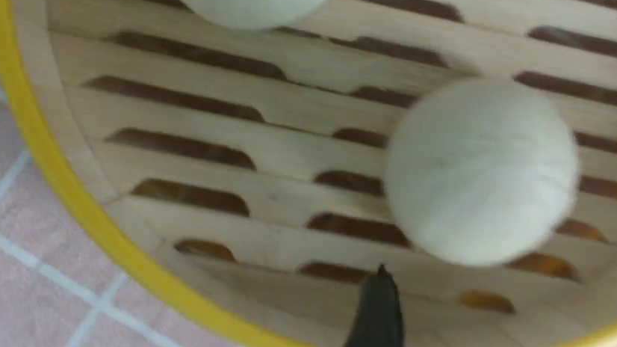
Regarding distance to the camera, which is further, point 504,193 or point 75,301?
point 75,301

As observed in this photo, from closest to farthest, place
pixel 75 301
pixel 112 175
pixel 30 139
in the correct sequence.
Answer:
pixel 30 139 → pixel 112 175 → pixel 75 301

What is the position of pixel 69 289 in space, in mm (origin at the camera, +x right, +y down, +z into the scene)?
(-78, 38, 224)

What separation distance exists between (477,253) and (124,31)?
10.9 cm

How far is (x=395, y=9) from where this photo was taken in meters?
0.187

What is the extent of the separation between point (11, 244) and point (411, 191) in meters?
0.134

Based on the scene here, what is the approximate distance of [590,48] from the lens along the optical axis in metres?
0.190

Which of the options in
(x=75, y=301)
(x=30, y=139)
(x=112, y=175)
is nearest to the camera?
(x=30, y=139)

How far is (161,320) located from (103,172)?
69 mm

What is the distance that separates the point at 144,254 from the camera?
16.2 centimetres

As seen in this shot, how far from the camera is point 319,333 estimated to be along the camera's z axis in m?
0.172

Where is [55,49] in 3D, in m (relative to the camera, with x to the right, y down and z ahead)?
(-0.066, -0.033, 0.179)

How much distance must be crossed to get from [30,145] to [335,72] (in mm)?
80

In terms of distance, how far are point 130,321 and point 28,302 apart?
33 millimetres

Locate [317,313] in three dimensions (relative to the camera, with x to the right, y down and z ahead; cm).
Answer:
(0.3, 3.8, 18.6)

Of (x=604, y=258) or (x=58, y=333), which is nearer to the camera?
(x=604, y=258)

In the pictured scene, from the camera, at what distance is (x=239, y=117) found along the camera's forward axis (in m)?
0.187

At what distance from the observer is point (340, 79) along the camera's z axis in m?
0.186

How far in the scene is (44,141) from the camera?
0.154m

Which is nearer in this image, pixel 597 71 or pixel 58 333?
pixel 597 71

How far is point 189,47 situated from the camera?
183 mm

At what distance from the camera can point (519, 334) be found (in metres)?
0.180

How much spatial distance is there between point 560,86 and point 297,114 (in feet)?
0.244
